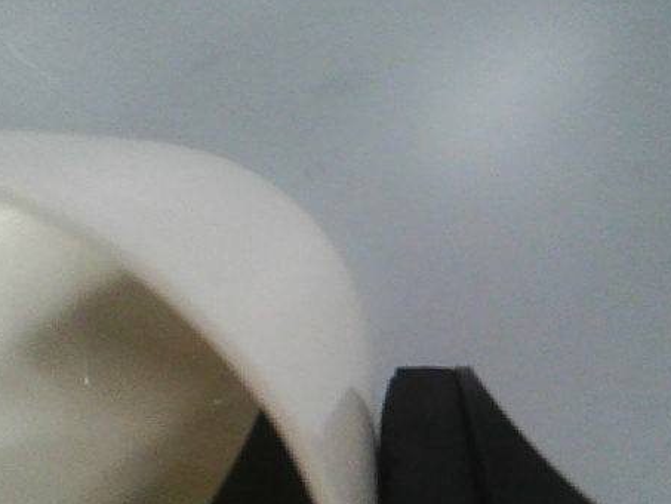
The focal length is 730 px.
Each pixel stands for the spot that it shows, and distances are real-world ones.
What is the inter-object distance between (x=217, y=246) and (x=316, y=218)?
0.13m

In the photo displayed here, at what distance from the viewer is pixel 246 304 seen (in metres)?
0.18

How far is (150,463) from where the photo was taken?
160 millimetres

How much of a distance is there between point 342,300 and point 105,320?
16.4cm

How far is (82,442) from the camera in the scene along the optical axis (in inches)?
6.31

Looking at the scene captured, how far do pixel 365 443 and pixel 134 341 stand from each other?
8.1 centimetres

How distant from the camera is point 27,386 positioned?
0.16 m

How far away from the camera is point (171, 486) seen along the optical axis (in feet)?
0.53

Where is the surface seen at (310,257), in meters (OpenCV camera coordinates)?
(-0.011, 0.002, 0.314)

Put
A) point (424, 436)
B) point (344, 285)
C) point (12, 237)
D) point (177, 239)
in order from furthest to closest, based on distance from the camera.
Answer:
1. point (344, 285)
2. point (177, 239)
3. point (12, 237)
4. point (424, 436)

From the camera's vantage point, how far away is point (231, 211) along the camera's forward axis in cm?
29.4

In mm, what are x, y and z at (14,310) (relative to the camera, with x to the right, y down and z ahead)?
(-66, 12, 155)

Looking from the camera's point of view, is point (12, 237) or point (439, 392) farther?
point (12, 237)

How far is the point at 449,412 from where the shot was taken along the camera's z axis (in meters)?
0.10

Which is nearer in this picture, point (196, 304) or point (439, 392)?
point (439, 392)

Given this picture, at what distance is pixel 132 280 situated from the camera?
0.540 feet

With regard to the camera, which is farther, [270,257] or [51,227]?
[270,257]

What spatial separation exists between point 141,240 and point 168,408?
0.192 ft

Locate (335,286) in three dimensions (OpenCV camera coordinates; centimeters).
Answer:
(0.0, 1.5, 31.9)

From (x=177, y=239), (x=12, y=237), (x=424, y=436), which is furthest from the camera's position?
(x=177, y=239)

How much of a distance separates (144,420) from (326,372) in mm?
41

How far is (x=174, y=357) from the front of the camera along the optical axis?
165 mm

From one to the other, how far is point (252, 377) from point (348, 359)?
0.12m
